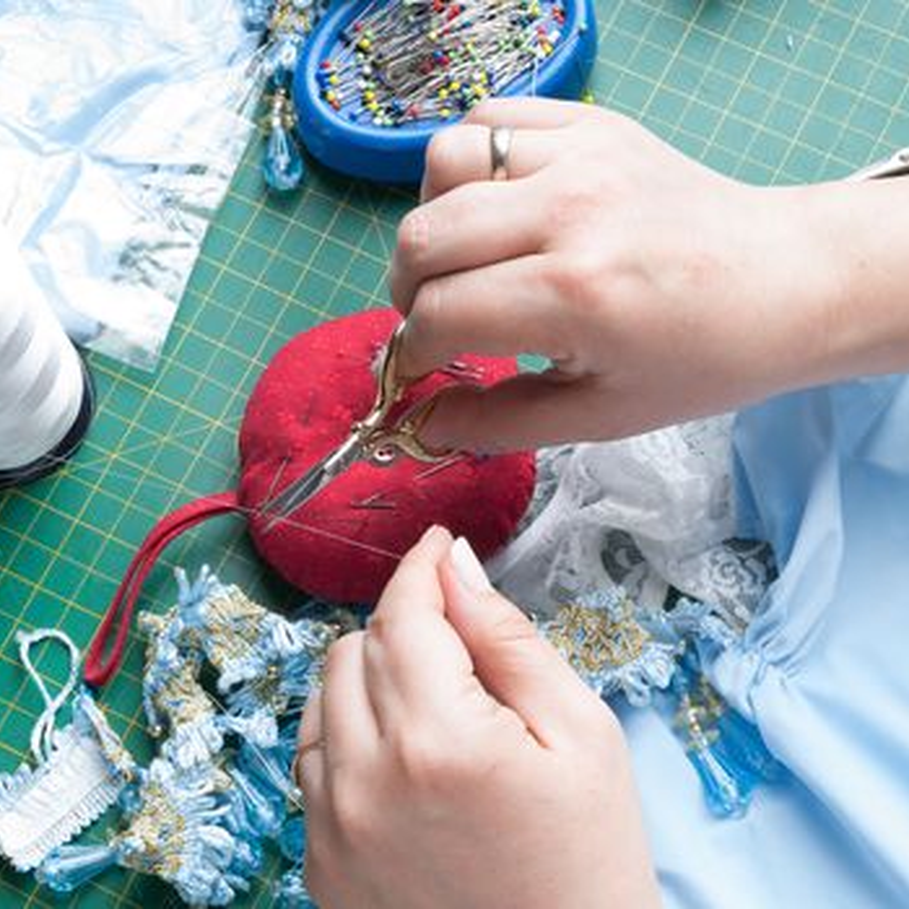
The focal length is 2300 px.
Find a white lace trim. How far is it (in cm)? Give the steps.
Pixel: (637, 525)
Endpoints: (492, 559), (733, 512)
Size in pixels = √((733 - 492)² + (559 - 512)²) = 246 px
Actual size ≈ 8.0 cm
Depth = focal length × actual size / size in pixels = 2300 × 8.0 / 246 = 74.8 cm
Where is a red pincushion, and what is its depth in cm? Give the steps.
Pixel: (354, 502)
Endpoints: (89, 647), (515, 372)
Size in pixels = √((515 - 89)² + (647 - 372)²) = 507 px
Actual size ≈ 16.7 cm
Depth = focal length × actual size / size in pixels = 2300 × 16.7 / 507 = 75.8 cm
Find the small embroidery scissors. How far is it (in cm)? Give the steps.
Pixel: (367, 440)
Endpoints: (271, 523), (432, 396)
Size in pixels = √((432 - 271)² + (523 - 396)²) = 205 px
Actual size ≈ 6.3 cm
Depth = focal length × actual size / size in pixels = 2300 × 6.3 / 205 = 70.7 cm
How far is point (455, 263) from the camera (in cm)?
62.2
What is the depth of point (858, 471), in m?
0.719
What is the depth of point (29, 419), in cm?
76.2
